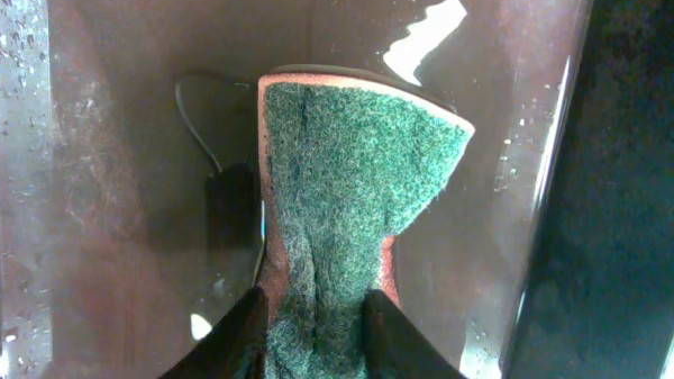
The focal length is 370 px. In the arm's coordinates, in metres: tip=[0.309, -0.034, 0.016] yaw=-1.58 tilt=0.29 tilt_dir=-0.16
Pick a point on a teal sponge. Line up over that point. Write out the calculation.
Teal sponge: at (363, 150)
Going straight down, the gripper lands at: (312, 307)
Gap right in the picture ≈ 0.011 m
Gap up in the picture ≈ 0.042 m
Picture right, in the arm's axes = (cos(yaw), sin(yaw)) = (cos(-1.58), sin(-1.58)) = (-0.009, -1.000)
Picture up, in the arm's axes = (-sin(yaw), cos(yaw)) = (1.000, -0.009)
Move = gap right * picture right + gap up * picture up = 0.011 * (-0.009, -1.000) + 0.042 * (1.000, -0.009) = (0.042, -0.011) m
Goal = tip + move = (0.309, -0.034) + (0.042, -0.011) = (0.351, -0.045) m
Distance to move = sqrt(0.042^2 + (-0.011)^2) = 0.043 m
Lined up before the move (within 0.02 m)? 0.043 >= 0.02, so no
